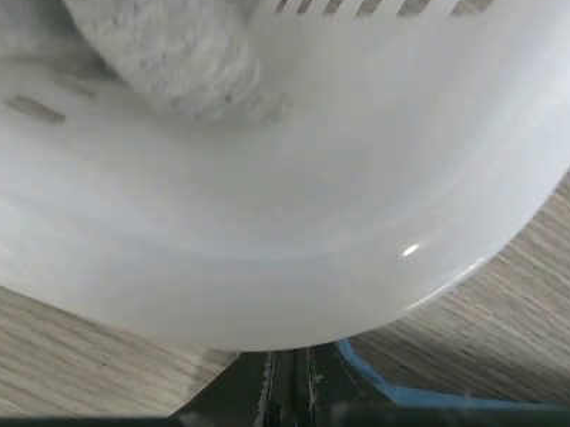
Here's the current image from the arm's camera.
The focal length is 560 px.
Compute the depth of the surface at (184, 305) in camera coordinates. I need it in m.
About 0.060 m from the camera.
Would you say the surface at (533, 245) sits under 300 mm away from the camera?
yes
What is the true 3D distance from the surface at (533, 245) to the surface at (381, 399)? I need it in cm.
Straight line: 11.8 cm.
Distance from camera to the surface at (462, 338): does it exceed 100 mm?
yes
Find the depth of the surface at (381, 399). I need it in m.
The camera is 0.085 m from the surface at (381, 399).
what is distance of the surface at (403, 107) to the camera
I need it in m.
0.071 m, roughly.
